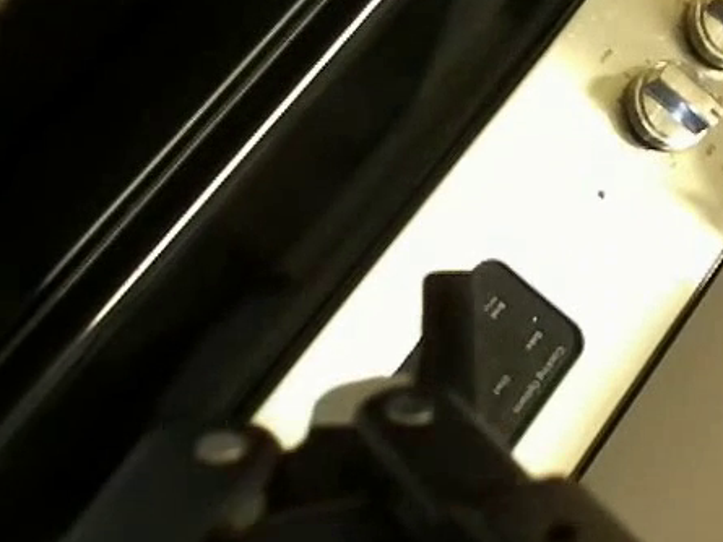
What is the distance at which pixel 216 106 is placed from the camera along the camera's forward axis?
26.71 inches

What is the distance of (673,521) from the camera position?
716 mm

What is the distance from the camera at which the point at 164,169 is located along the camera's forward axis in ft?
2.197

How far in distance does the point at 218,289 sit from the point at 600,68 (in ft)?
0.796

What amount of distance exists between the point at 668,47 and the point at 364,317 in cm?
23.1

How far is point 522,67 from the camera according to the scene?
0.645 metres

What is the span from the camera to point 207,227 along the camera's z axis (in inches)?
26.18

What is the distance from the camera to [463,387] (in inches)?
5.31

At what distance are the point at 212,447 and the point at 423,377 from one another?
2.8 centimetres

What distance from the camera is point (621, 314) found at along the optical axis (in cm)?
63.0

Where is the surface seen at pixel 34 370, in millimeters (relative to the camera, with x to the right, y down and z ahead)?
(-167, 51, 641)

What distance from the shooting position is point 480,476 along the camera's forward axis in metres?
0.109

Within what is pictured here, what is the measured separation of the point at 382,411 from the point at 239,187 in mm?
555

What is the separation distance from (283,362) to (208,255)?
0.085 m

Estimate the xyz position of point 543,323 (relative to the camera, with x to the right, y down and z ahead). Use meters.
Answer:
(0.096, 0.028, 0.624)

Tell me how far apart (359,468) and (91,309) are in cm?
54.9

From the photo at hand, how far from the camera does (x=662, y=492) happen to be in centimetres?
71.7

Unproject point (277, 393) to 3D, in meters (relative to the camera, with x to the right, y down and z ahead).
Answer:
(-0.041, 0.061, 0.610)
